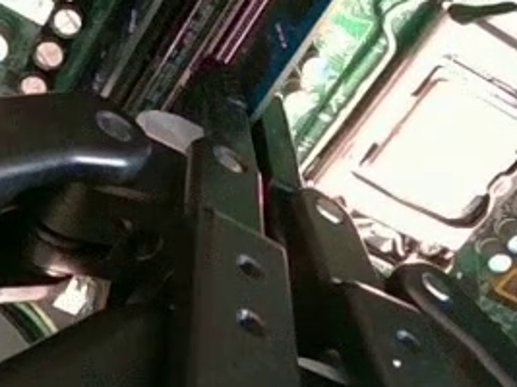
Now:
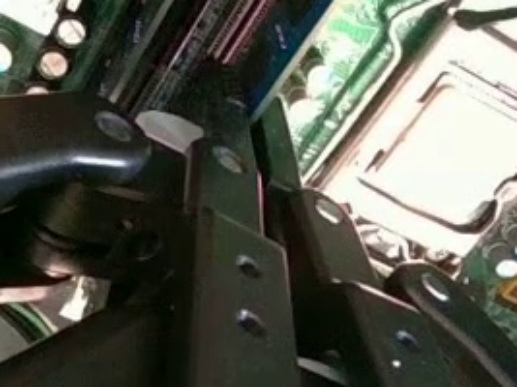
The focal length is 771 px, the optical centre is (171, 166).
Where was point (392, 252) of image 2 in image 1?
[386, 246]
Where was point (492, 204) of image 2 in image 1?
[485, 198]
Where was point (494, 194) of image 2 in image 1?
[487, 188]
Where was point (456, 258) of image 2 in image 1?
[448, 252]
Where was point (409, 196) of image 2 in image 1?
[403, 190]
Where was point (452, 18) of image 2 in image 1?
[446, 12]
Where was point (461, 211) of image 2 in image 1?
[455, 206]
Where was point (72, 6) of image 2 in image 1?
out of view
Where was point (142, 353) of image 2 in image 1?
on the gripper
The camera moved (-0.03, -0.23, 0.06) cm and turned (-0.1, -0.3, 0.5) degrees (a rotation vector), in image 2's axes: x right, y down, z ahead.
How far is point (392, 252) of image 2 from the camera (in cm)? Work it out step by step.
In image 1: (386, 246)
Lens distortion: small
Without the rotation = (386, 246) rotated by (0.1, 0.3, -0.5) degrees = (391, 243)
Disparity in y = 243 - 252 = -9 px, too small to triangulate
Estimated depth ≈ 20.1 cm
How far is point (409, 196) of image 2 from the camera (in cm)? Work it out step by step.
In image 1: (403, 190)
Lens distortion: small
Without the rotation = (403, 190) rotated by (0.1, 0.3, -0.5) degrees = (408, 187)
Disparity in y = 187 - 196 = -9 px, too small to triangulate
Estimated depth ≈ 19.1 cm
